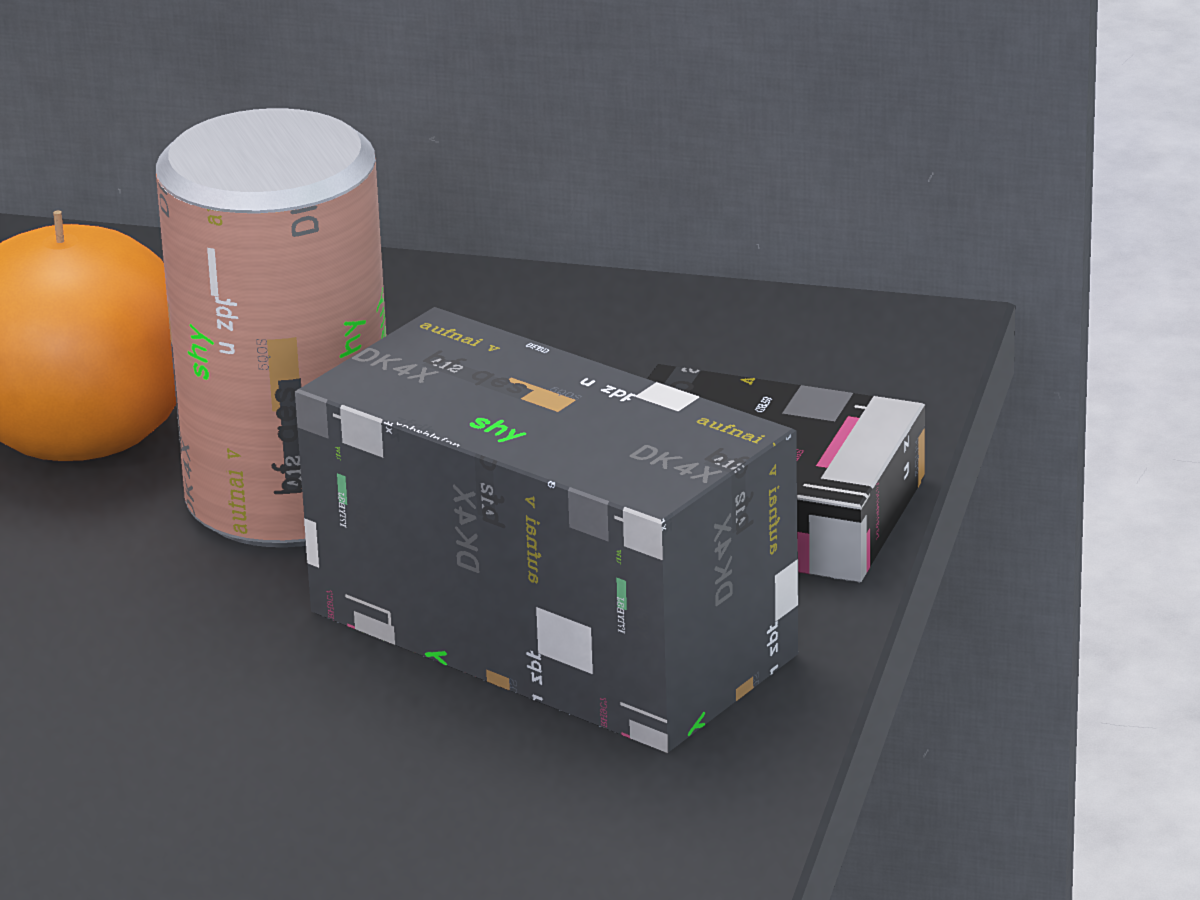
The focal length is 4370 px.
Can you estimate how far pixel column 1166, row 300 is from the box located at column 551, row 525? Use a full sentence.
Between the box located at column 551, row 525 and pixel column 1166, row 300, the distance is 2.0 metres.
Tell me the distance between the camera and pixel column 244, row 467. Use a full sentence.
Pixel column 244, row 467 is at a depth of 1.3 metres.
Please report the distance between the lens and the box located at column 551, row 525. Use a full sentence.
The box located at column 551, row 525 has a depth from the camera of 1.2 metres.
At what distance from the camera does the can located at column 263, row 300 appear? Use a full sentence.
The image puts the can located at column 263, row 300 at a depth of 1.3 metres.
